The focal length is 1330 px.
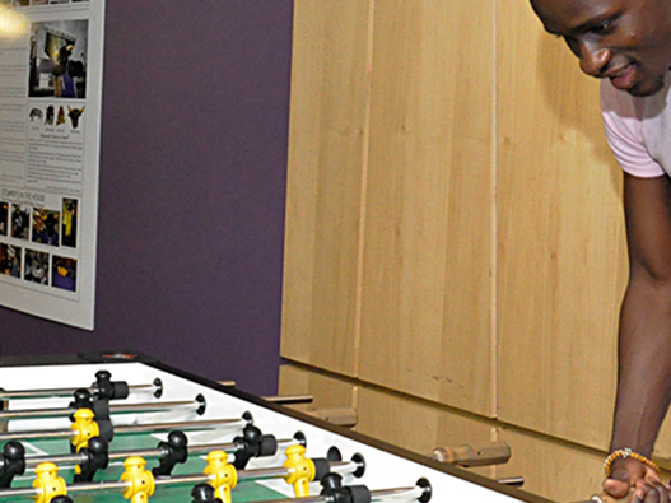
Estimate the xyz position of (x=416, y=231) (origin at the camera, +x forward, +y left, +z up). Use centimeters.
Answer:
(304, -18, 5)

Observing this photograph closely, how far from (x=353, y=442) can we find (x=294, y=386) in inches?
51.6

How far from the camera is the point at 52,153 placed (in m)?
4.45

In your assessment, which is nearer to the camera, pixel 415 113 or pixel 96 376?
pixel 96 376

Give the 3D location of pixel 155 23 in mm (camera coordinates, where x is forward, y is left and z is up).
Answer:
(3967, 537, 685)

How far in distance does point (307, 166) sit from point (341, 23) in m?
0.37

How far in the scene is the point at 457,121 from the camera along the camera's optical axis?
2.93 m

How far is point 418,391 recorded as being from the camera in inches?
119

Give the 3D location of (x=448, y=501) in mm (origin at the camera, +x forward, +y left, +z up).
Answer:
(1903, -154, -346)

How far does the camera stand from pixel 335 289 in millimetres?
3267

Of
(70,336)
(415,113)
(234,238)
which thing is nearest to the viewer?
(415,113)

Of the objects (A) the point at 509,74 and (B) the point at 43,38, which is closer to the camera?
(A) the point at 509,74

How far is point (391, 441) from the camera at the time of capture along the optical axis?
124 inches

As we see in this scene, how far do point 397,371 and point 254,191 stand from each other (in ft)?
2.46

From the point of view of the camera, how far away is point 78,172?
433 centimetres

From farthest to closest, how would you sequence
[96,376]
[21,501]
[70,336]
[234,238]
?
[70,336]
[234,238]
[96,376]
[21,501]

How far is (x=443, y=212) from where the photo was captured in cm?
297

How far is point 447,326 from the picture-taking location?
2968 millimetres

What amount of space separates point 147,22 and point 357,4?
1046mm

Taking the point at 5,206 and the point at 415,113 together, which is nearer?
the point at 415,113

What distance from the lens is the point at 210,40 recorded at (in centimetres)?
373

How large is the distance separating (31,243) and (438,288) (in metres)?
2.01

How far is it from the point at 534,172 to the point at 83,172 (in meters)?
1.97
